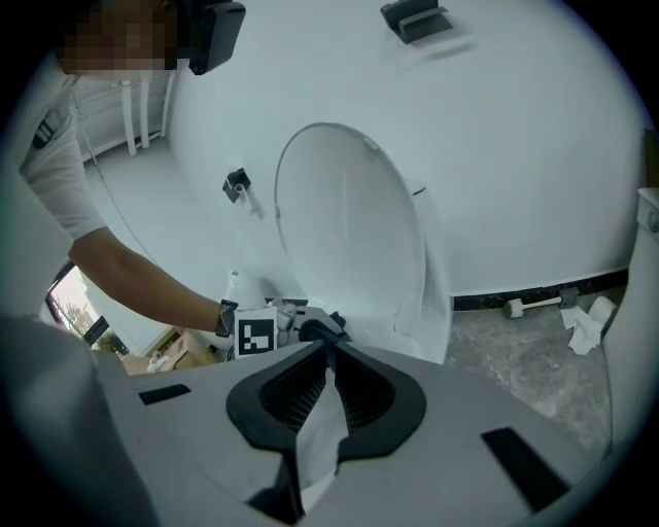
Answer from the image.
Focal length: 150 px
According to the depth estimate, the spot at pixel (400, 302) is 28.8 centimeters from the camera.
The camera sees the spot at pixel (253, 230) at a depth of 105.4 centimeters.
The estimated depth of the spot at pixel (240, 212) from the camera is 102.0 centimeters.
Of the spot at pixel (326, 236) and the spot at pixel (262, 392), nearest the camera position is the spot at pixel (262, 392).
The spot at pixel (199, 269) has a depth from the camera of 133.9 centimeters.
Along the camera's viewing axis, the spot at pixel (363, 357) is 8.0 centimeters out.
